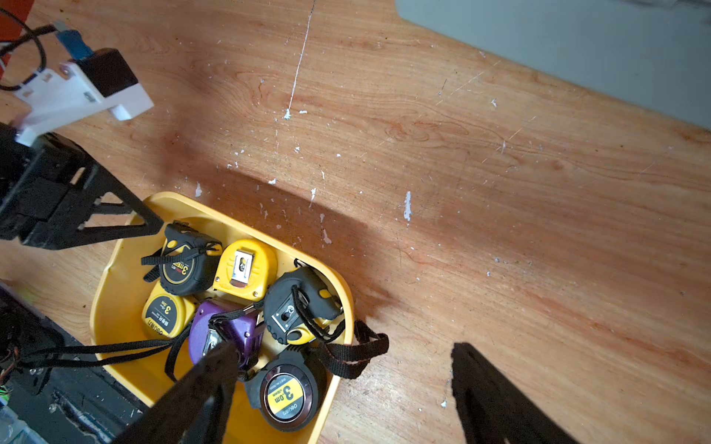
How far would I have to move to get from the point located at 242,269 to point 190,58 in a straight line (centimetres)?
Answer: 29.4 cm or so.
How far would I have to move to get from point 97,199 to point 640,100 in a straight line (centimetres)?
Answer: It comes to 45.6 cm.
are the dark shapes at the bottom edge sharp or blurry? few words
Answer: Blurry, out of focus
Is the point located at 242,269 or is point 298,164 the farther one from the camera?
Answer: Point 298,164 is further.
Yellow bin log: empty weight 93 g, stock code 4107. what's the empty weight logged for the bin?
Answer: The bin's logged empty weight is 93 g.
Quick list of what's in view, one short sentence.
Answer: There's a yellow bin of tape measures with black straps, a black and white mechanical part at upper left, a grey object at top right and dark blurred shapes at the bottom edge.
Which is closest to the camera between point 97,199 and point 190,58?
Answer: Point 97,199 is nearer.
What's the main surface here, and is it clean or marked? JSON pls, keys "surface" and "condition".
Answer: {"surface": "wood-grain", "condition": "marked with scratches and pale specks"}
